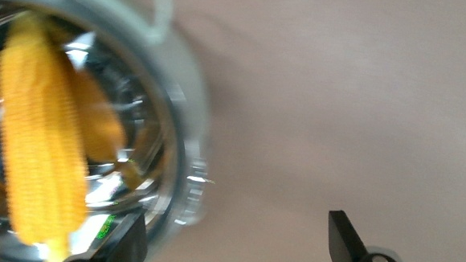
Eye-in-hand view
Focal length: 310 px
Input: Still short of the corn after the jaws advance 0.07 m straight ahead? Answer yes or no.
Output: Yes
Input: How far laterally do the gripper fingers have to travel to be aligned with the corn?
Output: Left 0.166 m
